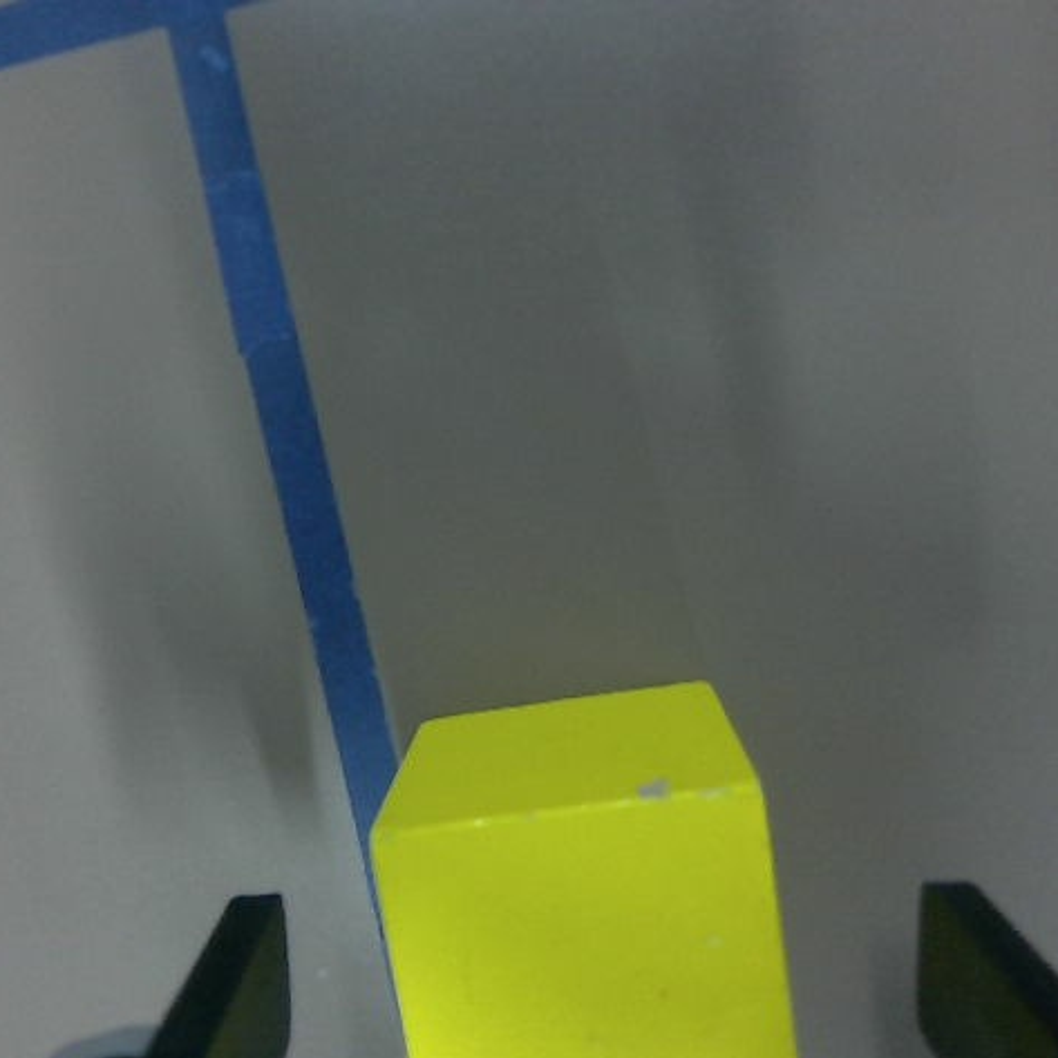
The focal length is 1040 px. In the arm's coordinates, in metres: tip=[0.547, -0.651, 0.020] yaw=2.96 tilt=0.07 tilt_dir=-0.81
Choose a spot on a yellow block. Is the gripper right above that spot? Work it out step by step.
Yellow block: pixel (575, 898)
Going straight down, the gripper lands at: (596, 912)
Error right in the image ≈ -0.003 m
Error up in the image ≈ 0.014 m
Image right, in the arm's axes = (cos(yaw), sin(yaw)) = (cos(2.96), sin(2.96)) = (-0.984, 0.181)
Image up, in the arm's axes = (-sin(yaw), cos(yaw)) = (-0.181, -0.984)
Move = error right × image right + error up × image up = -0.003 × (-0.984, 0.181) + 0.014 × (-0.181, -0.984) = (0.000, -0.014) m
Target = tip + move = (0.547, -0.651) + (0.000, -0.014) = (0.547, -0.665) m
Distance to move = √(0.000² + (-0.014)²) = 0.014 m
Lined up (within 0.02 m)? 0.014 < 0.02, so yes
